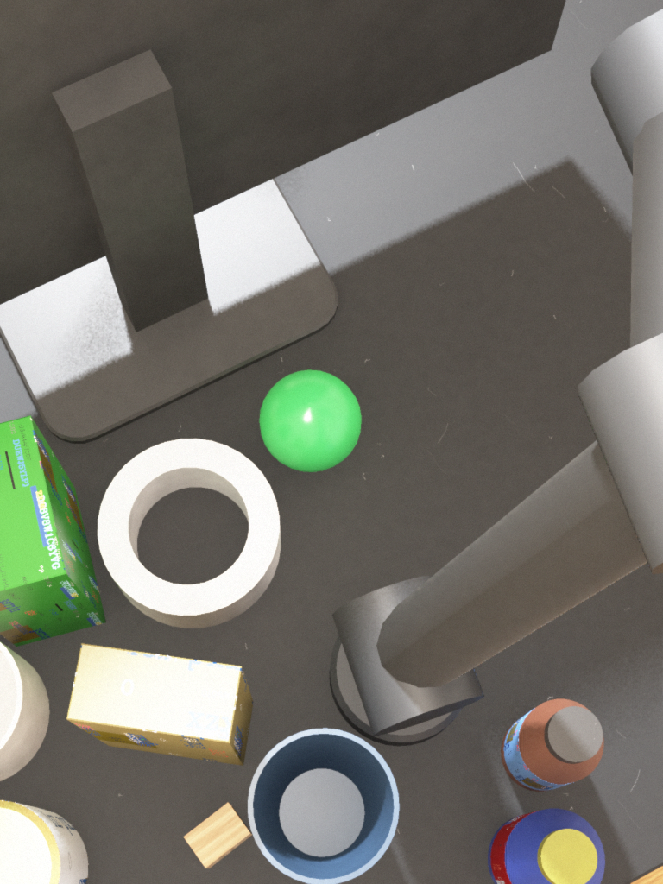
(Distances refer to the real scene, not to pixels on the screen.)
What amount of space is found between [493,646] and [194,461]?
0.276 metres

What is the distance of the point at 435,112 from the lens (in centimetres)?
101.8

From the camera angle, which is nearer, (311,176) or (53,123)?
(53,123)

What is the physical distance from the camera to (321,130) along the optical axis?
0.882 meters

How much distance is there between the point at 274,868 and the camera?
861 millimetres

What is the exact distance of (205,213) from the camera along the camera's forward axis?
0.980 meters

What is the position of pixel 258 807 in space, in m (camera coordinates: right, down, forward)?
(-0.041, 0.208, 0.792)

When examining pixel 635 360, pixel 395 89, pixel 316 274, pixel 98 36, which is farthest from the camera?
pixel 316 274

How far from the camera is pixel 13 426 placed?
2.553 feet

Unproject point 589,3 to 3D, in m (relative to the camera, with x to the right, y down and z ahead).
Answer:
(0.194, -0.330, 1.047)

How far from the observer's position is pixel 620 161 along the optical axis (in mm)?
1008

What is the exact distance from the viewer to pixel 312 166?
100.3cm

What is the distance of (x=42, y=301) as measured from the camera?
3.144 feet

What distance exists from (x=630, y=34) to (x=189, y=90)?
0.264 m

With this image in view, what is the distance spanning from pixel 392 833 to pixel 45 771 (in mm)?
238

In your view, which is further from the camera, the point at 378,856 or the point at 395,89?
the point at 395,89

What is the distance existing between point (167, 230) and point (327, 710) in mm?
318
